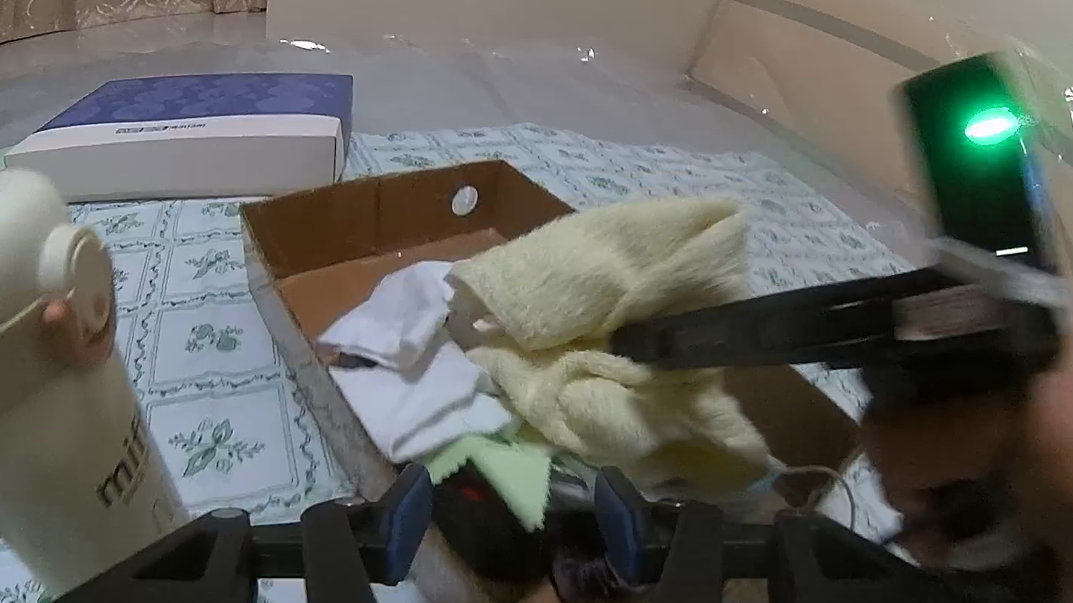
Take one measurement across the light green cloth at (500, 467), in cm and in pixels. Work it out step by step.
Actual span ≈ 4.2 cm
Edge pixels: (452, 443), (550, 492)
Span in pixels = sqrt((550 - 452)^2 + (492 - 443)^2) = 110 px
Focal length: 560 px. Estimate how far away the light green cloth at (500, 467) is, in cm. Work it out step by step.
Depth = focal length * actual span / span in pixels = 560 * 4.2 / 110 = 21.4 cm
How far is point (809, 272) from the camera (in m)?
0.55
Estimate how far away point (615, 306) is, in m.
0.23
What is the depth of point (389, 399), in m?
0.23
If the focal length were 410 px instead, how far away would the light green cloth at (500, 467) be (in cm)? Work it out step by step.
Depth = focal length * actual span / span in pixels = 410 * 4.2 / 110 = 15.7 cm
